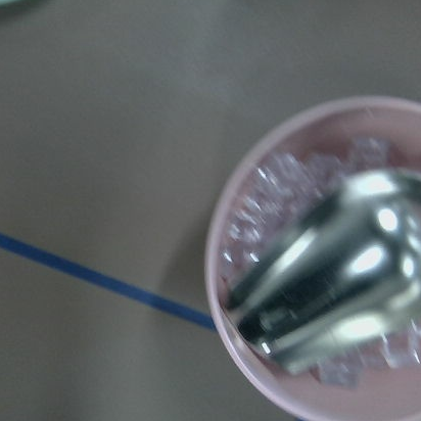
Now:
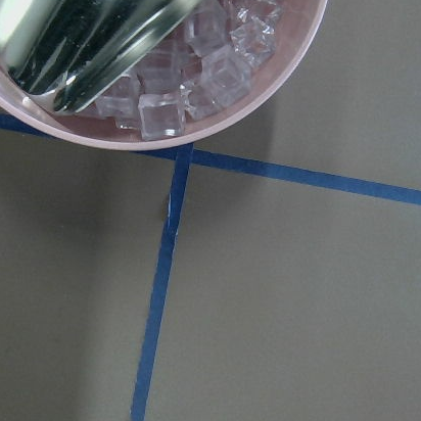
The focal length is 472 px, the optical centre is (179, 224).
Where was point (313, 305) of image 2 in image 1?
out of view
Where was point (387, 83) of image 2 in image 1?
out of view
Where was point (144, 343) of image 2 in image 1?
out of view
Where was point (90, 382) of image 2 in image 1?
out of view
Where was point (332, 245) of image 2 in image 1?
out of view
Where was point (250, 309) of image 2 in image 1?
out of view
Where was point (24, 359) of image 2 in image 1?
out of view
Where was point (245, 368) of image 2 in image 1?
out of view
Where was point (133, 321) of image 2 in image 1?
out of view
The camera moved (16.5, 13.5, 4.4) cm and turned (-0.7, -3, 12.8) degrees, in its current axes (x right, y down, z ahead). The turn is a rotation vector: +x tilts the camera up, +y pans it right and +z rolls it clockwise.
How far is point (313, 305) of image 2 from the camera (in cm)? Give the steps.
Match in image 1: out of view, so can't triangulate
Depth by eye ≈ 32.9 cm
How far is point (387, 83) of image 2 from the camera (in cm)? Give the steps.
Match in image 1: out of view, so can't triangulate
Depth by eye ≈ 33.2 cm
